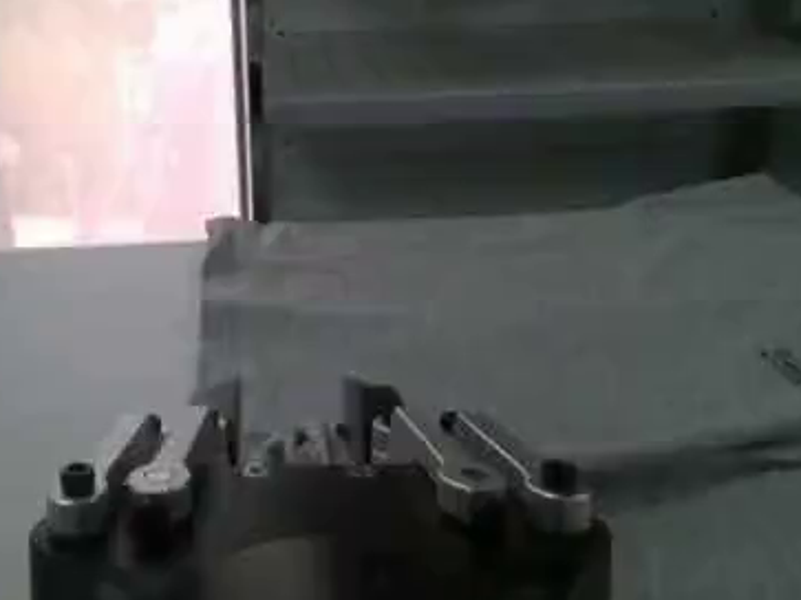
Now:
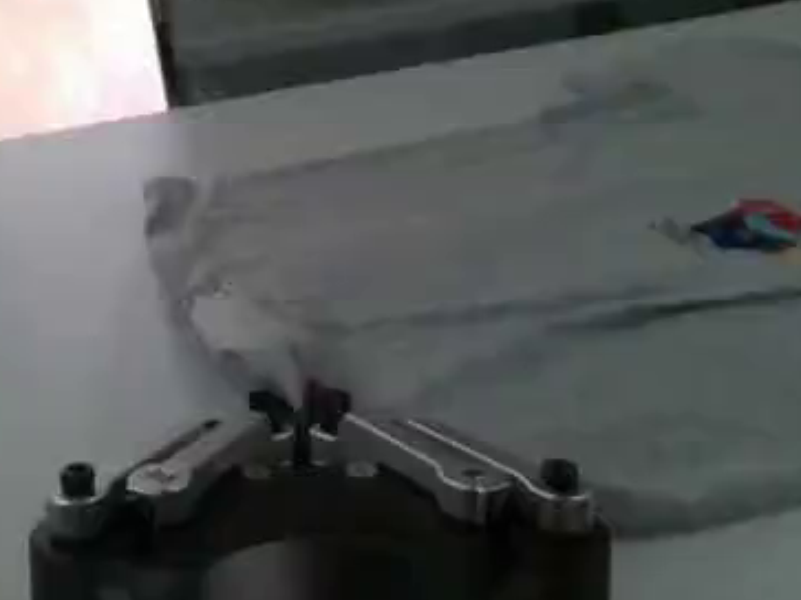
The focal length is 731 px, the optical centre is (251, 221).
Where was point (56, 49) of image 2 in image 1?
[122, 74]
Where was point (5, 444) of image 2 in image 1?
out of view
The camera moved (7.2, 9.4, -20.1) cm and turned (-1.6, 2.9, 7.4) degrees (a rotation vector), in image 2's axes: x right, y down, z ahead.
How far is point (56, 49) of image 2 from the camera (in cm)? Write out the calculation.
Match in image 1: (122, 74)
Lens distortion: small
Without the rotation = (122, 74) rotated by (1.6, -2.9, -7.4) degrees = (63, 72)
Disparity in y = 72 - 49 = 23 px
Pixels from centre = 72 - 221 = -149 px
Depth = (focal length · move down - pixels from centre · move ahead) / disparity = (731 · 9.4 - (-149) · (-20.1)) / 23 = (6871.4 - 2994.9) / 23 = 3876.5 / 23 = 168.5 cm
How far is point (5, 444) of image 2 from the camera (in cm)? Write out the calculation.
Match in image 1: out of view, so can't triangulate
Depth by eye ≈ 29.1 cm
